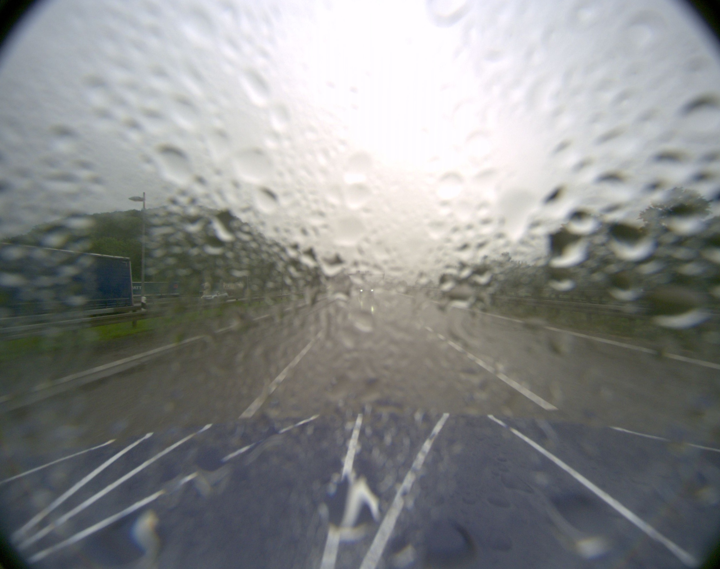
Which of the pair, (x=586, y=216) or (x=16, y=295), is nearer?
(x=16, y=295)

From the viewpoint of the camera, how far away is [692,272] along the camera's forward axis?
23.4m

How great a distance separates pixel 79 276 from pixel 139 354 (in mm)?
11672

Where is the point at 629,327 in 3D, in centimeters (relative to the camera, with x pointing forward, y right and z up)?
(759, 804, -121)

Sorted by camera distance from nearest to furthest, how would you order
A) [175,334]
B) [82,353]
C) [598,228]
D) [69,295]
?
[82,353] < [175,334] < [69,295] < [598,228]

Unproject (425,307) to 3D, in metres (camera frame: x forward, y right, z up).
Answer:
(16.60, 4.18, -1.34)

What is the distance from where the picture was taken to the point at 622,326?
7.96 meters

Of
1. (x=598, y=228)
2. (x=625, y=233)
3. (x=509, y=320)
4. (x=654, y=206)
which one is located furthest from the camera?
(x=598, y=228)

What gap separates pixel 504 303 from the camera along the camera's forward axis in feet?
42.0

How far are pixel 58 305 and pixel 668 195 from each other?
4877cm

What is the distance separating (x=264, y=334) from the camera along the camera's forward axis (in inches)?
353

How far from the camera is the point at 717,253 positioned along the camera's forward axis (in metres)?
21.9

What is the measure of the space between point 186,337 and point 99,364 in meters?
2.86

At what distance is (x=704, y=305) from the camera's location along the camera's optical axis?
5.36 m

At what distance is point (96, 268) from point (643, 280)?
47016 mm

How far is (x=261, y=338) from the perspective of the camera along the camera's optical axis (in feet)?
27.3

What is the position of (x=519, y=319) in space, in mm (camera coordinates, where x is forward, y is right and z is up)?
(10714, 6708, -1360)

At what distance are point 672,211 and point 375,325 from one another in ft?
113

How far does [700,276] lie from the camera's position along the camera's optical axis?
74.0 ft

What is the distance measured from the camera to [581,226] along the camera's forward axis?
35.4 m

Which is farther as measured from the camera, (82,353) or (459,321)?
(459,321)

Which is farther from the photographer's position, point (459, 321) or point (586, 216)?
point (586, 216)

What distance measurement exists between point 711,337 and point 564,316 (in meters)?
4.00
